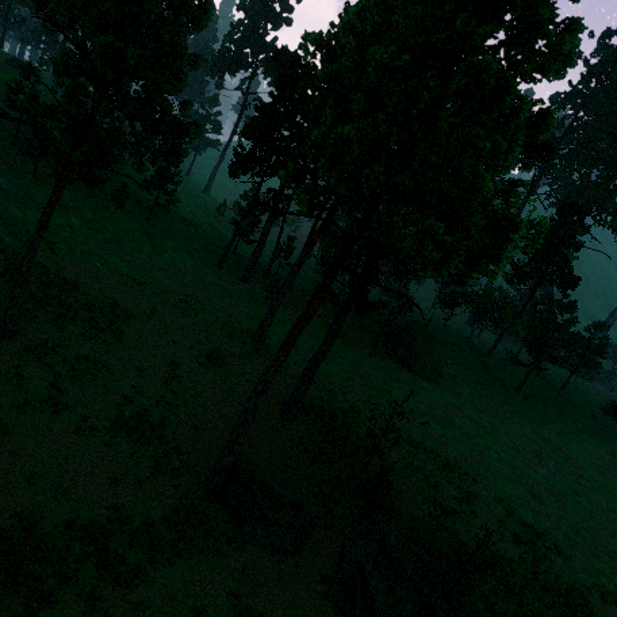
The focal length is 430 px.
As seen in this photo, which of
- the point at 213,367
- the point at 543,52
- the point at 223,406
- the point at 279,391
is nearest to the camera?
the point at 543,52

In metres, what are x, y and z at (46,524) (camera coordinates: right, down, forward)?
(-9.77, 7.96, 16.37)

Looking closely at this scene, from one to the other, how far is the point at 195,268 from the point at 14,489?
31836 millimetres

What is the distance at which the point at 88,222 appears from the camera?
132ft

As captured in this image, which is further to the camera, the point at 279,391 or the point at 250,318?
the point at 250,318

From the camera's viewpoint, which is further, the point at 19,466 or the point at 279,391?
the point at 279,391

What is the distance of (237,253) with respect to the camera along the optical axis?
61.7 meters

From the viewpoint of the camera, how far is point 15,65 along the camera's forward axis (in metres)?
59.9

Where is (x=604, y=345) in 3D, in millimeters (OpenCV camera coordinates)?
(40935, 4843, 63295)

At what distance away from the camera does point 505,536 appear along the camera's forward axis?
30.5m

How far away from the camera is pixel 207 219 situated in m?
69.0

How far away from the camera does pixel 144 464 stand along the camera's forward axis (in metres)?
21.1

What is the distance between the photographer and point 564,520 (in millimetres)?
36654

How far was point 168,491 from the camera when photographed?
67.7ft

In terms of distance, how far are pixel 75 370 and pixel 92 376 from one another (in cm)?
97

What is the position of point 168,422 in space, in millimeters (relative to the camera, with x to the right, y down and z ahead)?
(-7869, 6287, 24430)

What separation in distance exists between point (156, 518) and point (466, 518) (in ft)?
67.8

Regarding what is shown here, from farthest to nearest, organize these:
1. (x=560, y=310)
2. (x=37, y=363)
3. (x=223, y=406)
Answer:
(x=560, y=310)
(x=223, y=406)
(x=37, y=363)

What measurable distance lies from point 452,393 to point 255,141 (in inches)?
1450

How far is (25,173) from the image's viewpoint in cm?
3867

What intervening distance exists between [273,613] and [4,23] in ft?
306

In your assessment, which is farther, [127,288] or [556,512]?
[556,512]

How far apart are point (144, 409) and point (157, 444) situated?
93.8 inches
